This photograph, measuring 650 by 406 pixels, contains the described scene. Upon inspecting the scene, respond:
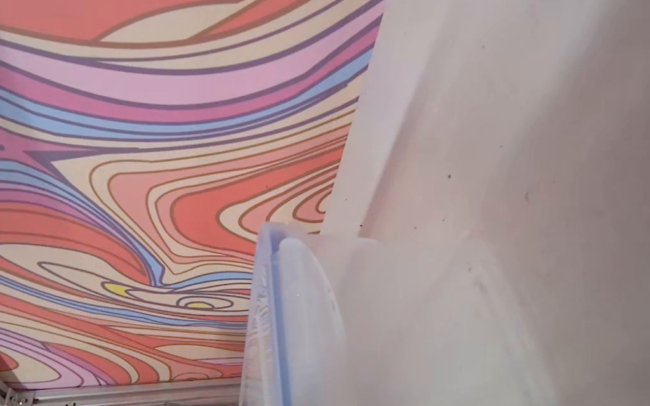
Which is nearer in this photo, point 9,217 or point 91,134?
point 91,134

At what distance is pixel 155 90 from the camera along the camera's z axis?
0.363m

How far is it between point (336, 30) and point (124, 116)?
7.48 inches

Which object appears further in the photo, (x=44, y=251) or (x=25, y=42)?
(x=44, y=251)

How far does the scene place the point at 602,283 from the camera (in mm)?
115

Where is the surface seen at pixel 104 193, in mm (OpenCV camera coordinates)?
(-218, -6, 434)

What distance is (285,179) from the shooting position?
44.5 cm

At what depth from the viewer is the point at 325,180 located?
0.449 m

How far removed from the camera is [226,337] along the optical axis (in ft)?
2.210

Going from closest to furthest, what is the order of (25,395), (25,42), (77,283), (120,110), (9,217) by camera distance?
(25,42) → (120,110) → (9,217) → (77,283) → (25,395)

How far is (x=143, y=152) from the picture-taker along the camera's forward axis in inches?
15.92

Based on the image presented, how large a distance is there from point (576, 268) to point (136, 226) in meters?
0.447

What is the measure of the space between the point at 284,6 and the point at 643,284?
0.290 m

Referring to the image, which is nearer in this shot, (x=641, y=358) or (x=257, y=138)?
(x=641, y=358)

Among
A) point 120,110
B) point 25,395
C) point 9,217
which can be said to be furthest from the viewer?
point 25,395

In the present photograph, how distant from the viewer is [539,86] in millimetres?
145

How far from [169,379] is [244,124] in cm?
55.9

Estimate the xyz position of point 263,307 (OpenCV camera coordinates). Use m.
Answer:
(-0.018, 0.029, 0.123)

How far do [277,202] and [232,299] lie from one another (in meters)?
0.194

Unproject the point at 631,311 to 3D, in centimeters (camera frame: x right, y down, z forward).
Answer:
(8.0, 2.6, 10.6)

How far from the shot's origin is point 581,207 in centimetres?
12.4

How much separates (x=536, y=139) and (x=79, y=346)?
2.284 ft

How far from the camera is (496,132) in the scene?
167 mm
